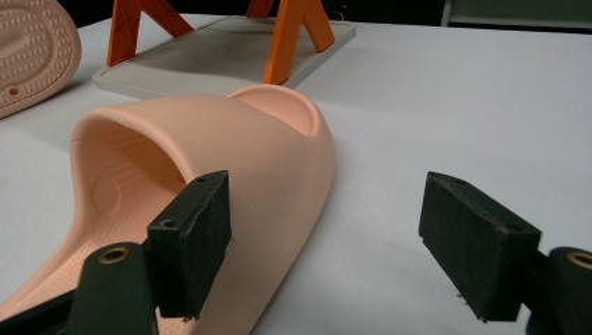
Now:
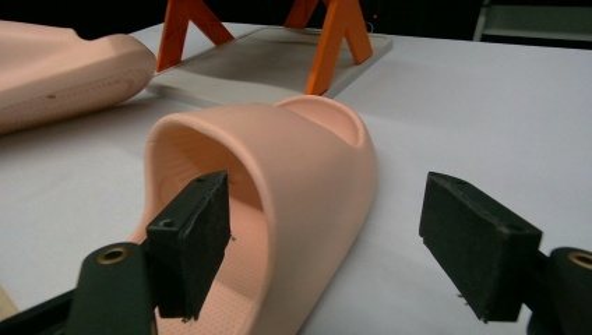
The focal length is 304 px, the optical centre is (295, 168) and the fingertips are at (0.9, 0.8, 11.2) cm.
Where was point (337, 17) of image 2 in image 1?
[292, 4]
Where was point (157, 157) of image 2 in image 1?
[85, 156]
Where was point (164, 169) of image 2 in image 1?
[96, 169]
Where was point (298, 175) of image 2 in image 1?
[238, 169]
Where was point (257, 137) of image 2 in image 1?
[191, 130]
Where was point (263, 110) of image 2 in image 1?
[206, 102]
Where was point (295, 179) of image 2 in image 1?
[235, 173]
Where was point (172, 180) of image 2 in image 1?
[108, 181]
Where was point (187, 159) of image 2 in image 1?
[126, 158]
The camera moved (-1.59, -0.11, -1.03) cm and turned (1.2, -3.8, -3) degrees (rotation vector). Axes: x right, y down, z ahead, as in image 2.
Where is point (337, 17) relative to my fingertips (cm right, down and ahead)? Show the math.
In image 1: (292, 4)
Lens distortion: small
With the camera's turn undone = (292, 4) rotated by (-1.2, 3.8, 3) degrees = (320, 12)
Parallax in x = 320 - 337 = -17 px
Pixels from centre = 320 - 295 = 25 px
Depth = (focal length · move right - pixels from centre · move ahead) / parallax = (304 · (-1.59) - 25 · (-1.03)) / (-17) = (-483.36 - (-25.75)) / (-17) = -457.61 / (-17) = 26.9 cm
Right of the camera ≈ 3.8 cm
Down from the camera ≈ -13.5 cm
Offset = (right, down, depth) - fingertips = (3.8, -13.5, 26.9) - (0.9, 0.8, 11.2) = (2.9, -14.3, 15.7) cm
Between the fingers? no
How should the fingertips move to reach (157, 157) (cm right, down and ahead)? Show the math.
In image 1: (85, 156)
Lens distortion: small
With the camera's turn undone = (85, 156) rotated by (-1.2, 3.8, 3) degrees = (114, 153)
Parallax in x = 114 - 157 = -43 px
Pixels from centre = 114 - 295 = -181 px
Depth = (focal length · move right - pixels from centre · move ahead) / parallax = (304 · (-1.59) - (-181) · (-1.03)) / (-43) = (-483.36 - 186.43) / (-43) = -669.79 / (-43) = 15.6 cm
Right of the camera = (x - centre x) · depth / focal length = (157 - 295) · 15.6 / 304 = -7.1 cm
Down from the camera = (y - centre y) · depth / focal length = (157 - 168) · 15.6 / 304 = -0.6 cm
Offset = (right, down, depth) - fingertips = (-7.1, -0.6, 15.6) - (0.9, 0.8, 11.2) = (-8.0, -1.4, 4.4) cm
Between the fingers? no
